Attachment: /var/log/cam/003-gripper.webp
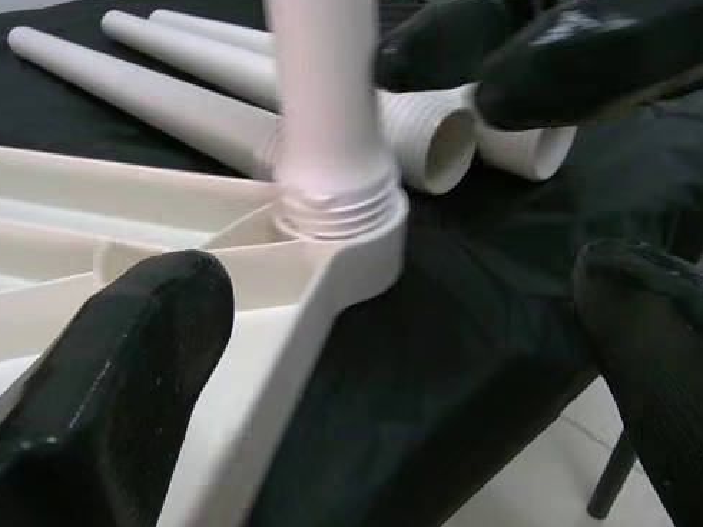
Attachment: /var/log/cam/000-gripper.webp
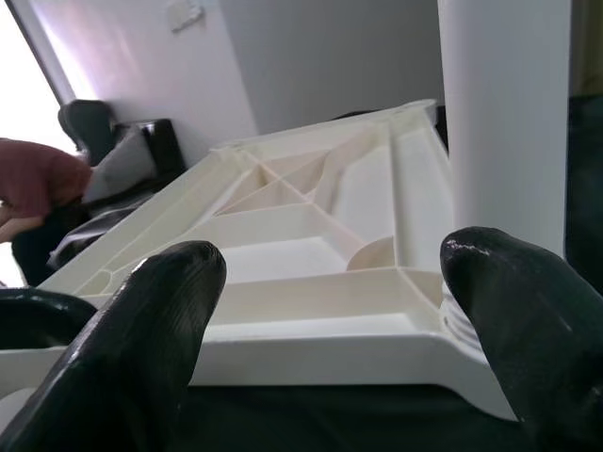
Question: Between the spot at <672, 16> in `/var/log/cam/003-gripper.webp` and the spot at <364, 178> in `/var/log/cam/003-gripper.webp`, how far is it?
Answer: The distance separating the spot at <364, 178> in `/var/log/cam/003-gripper.webp` and the spot at <672, 16> in `/var/log/cam/003-gripper.webp` is roughly 12.2cm.

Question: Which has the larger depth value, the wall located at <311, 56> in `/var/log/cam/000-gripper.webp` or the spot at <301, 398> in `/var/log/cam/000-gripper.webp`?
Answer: Comparing the wall located at <311, 56> in `/var/log/cam/000-gripper.webp` with the spot at <301, 398> in `/var/log/cam/000-gripper.webp`, the object at greater depth is the wall located at <311, 56> in `/var/log/cam/000-gripper.webp`.

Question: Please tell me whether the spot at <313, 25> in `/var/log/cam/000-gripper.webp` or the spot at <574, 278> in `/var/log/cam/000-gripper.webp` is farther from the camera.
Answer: Of the spot at <313, 25> in `/var/log/cam/000-gripper.webp` and the spot at <574, 278> in `/var/log/cam/000-gripper.webp`, the more remote from the camera is the spot at <313, 25> in `/var/log/cam/000-gripper.webp`.

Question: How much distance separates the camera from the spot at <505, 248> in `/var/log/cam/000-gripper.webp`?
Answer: The spot at <505, 248> in `/var/log/cam/000-gripper.webp` is at a depth of 7.9cm.

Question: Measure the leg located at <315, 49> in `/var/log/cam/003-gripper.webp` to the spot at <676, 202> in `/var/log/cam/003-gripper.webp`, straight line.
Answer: A straight line from the leg located at <315, 49> in `/var/log/cam/003-gripper.webp` to the spot at <676, 202> in `/var/log/cam/003-gripper.webp` would be 21.9cm long.

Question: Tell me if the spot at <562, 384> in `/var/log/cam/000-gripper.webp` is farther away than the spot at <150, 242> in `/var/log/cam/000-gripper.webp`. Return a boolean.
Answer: false

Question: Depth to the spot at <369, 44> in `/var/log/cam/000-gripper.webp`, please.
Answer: Judging by eye, the spot at <369, 44> in `/var/log/cam/000-gripper.webp` is 77.9cm from the camera.

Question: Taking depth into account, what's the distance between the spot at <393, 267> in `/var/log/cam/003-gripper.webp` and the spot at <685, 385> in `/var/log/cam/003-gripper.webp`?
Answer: The estimated distance from the spot at <685, 385> in `/var/log/cam/003-gripper.webp` to the spot at <393, 267> in `/var/log/cam/003-gripper.webp` is 17.5cm.

